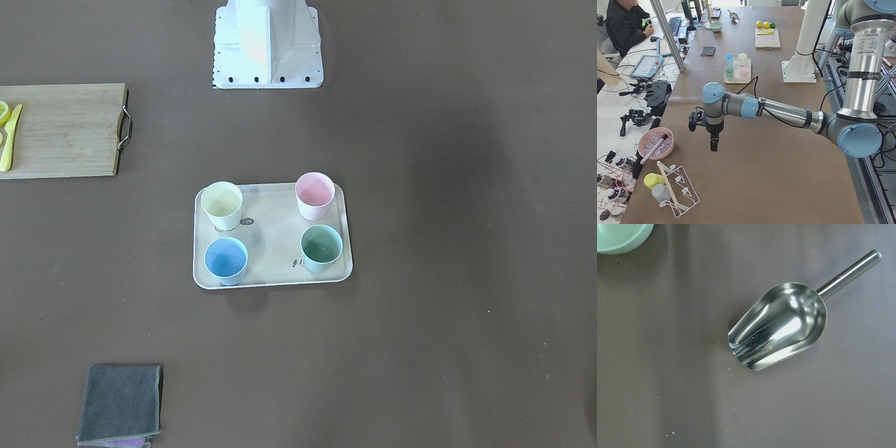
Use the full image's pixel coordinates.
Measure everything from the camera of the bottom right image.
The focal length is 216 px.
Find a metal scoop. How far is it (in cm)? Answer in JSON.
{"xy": [778, 324], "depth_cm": 31.1}
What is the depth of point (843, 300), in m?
0.34
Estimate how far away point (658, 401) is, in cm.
33.4
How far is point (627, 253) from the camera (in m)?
0.33
